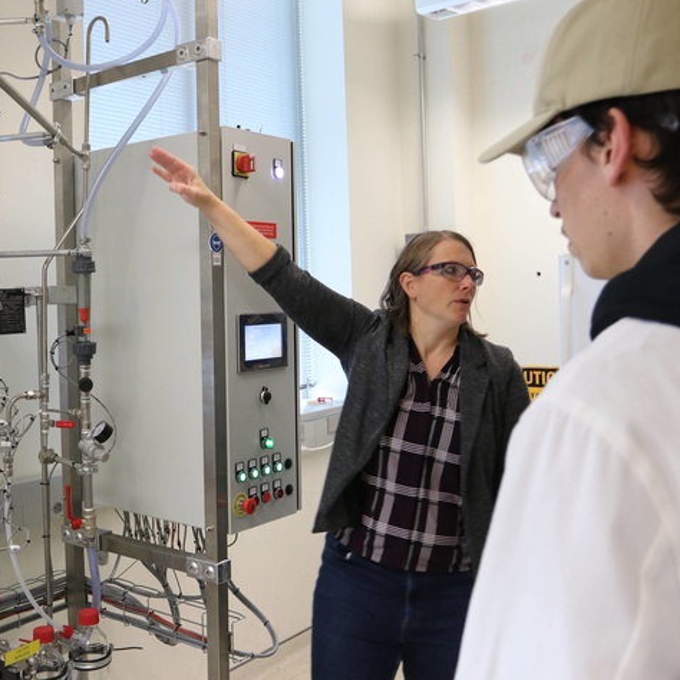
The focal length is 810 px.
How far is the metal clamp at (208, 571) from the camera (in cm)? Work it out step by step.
Edges: (186, 568), (230, 572)
Actual size ≈ 11.7 cm
Size in the image = √((230 − 186)² + (572 − 568)²) = 44 px
Distance = focal length × actual size / size in the image = 810 × 11.7 / 44 = 215.4 cm
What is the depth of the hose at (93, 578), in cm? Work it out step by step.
Edges: (91, 545), (98, 612)
Actual size ≈ 19.3 cm
Size in the image = √((98 − 91)² + (612 − 545)²) = 67 px
Distance = focal length × actual size / size in the image = 810 × 19.3 / 67 = 233.3 cm
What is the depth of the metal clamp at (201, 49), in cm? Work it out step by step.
Edges: (175, 51), (221, 48)
Actual size ≈ 12.1 cm
Size in the image = √((221 − 175)² + (51 − 48)²) = 46 px
Distance = focal length × actual size / size in the image = 810 × 12.1 / 46 = 213.1 cm
